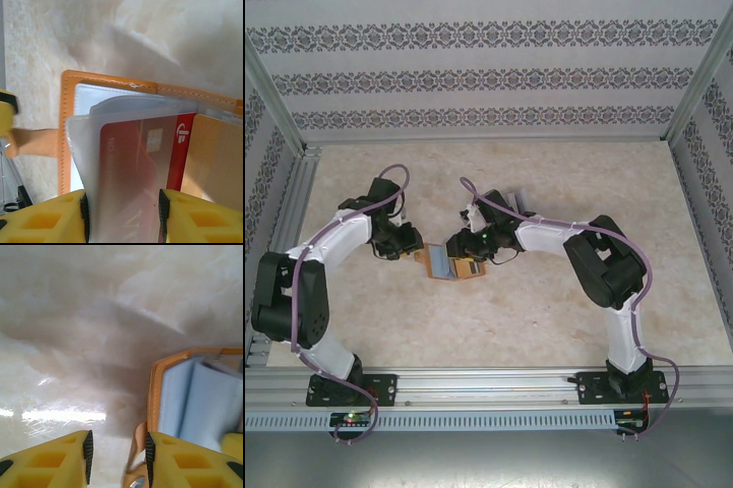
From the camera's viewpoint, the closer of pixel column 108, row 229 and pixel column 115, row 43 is pixel column 108, row 229.
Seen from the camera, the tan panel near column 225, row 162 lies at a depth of 3.6 inches.
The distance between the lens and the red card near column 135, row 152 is 3.3 inches.
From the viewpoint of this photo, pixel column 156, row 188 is 3.8 inches away.
